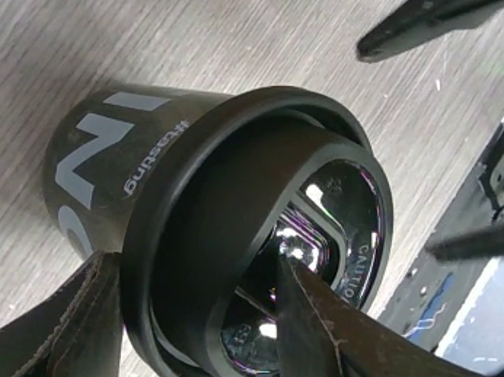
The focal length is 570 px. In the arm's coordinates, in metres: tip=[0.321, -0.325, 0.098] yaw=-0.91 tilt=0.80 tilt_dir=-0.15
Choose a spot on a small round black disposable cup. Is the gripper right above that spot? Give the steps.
Small round black disposable cup: at (200, 184)
Going straight down, the gripper lands at: (196, 263)
Offset right in the picture ≈ -0.005 m
Offset up in the picture ≈ 0.025 m
Picture right, in the arm's axes = (cos(yaw), sin(yaw)) = (cos(-0.91), sin(-0.91)) = (0.614, -0.790)
Picture up, in the arm's axes = (-sin(yaw), cos(yaw)) = (0.790, 0.614)
Move = offset right · picture right + offset up · picture up = -0.005 · (0.614, -0.790) + 0.025 · (0.790, 0.614) = (0.017, 0.019) m
Goal = tip + move = (0.321, -0.325) + (0.017, 0.019) = (0.338, -0.306) m
Distance to move = √(0.017² + 0.019²) = 0.025 m
Lined up (within 0.02 m)? 0.025 ≥ 0.02, so no
